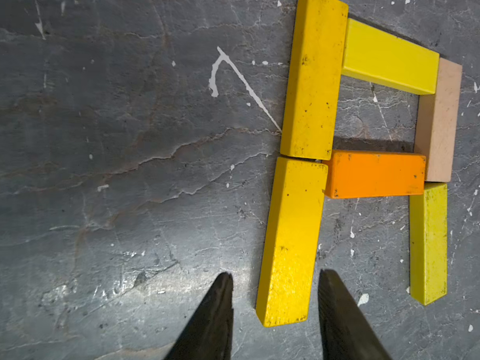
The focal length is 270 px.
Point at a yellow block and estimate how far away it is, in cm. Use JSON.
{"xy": [293, 238], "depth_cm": 15.4}
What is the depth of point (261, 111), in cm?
15.6
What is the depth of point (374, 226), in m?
0.200
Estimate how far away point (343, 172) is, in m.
0.168
